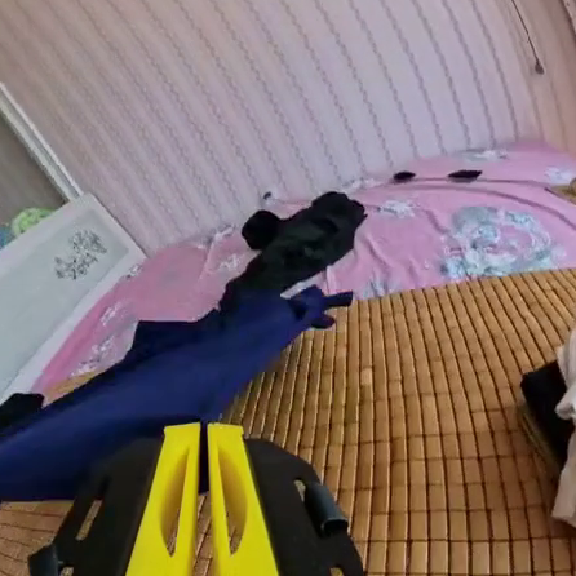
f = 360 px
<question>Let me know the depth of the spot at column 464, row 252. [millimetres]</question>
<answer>793mm</answer>
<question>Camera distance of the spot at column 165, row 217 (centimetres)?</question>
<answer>176.3cm</answer>
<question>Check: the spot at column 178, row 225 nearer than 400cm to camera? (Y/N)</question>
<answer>Y</answer>
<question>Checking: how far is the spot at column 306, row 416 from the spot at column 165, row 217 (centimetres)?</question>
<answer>148.4cm</answer>
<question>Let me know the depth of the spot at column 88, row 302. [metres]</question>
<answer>1.423m</answer>
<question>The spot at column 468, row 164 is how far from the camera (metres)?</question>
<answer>1.270m</answer>
